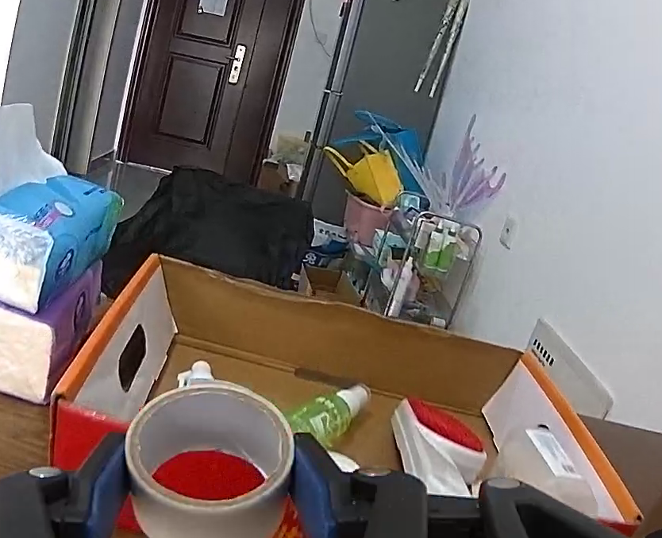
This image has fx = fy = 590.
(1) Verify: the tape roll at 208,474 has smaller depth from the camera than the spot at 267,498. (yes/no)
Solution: No.
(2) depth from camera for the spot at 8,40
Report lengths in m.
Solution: 2.14 m, roughly.
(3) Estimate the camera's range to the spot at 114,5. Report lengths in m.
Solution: Its depth is about 3.49 m.
